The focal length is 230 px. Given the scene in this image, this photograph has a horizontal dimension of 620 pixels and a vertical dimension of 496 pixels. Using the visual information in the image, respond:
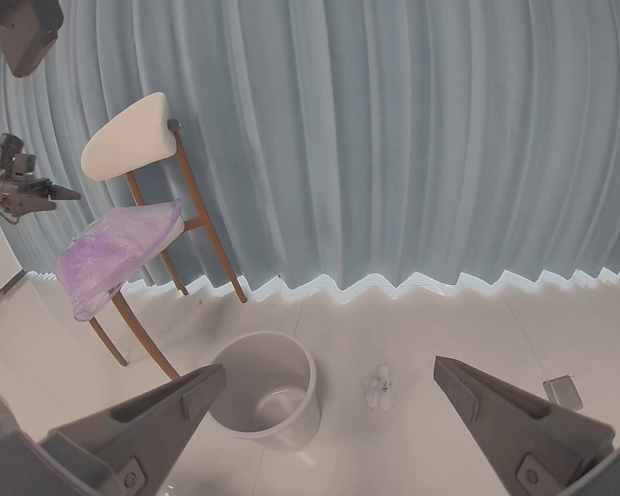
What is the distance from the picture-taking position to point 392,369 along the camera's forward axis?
1.810ft

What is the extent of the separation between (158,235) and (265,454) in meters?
0.61

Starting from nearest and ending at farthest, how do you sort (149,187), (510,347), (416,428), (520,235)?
(416,428) → (510,347) → (520,235) → (149,187)

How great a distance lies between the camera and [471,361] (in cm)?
51.5

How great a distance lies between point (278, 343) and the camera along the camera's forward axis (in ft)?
1.54

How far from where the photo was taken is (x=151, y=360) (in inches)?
25.32

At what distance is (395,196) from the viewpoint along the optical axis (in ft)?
2.21

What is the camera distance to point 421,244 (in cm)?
74.3

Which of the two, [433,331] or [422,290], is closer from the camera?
[433,331]

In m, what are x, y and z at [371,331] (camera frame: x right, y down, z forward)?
(0.192, 0.263, 0.673)

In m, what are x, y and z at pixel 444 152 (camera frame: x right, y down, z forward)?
(0.380, -0.279, 0.558)

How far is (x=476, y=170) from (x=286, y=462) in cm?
92.0

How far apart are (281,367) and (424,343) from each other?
0.42 meters

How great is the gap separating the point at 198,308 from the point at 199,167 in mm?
564

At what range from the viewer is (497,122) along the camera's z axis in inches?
18.49

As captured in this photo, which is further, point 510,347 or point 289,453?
point 510,347

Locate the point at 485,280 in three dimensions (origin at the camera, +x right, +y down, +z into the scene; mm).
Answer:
(696, 127, 746)

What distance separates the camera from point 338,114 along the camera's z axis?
0.57 meters

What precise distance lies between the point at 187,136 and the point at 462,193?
88.4 centimetres

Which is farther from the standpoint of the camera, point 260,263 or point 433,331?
point 260,263

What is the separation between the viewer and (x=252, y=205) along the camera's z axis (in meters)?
0.82

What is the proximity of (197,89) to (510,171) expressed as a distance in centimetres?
98.8

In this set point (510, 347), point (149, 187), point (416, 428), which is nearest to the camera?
point (416, 428)
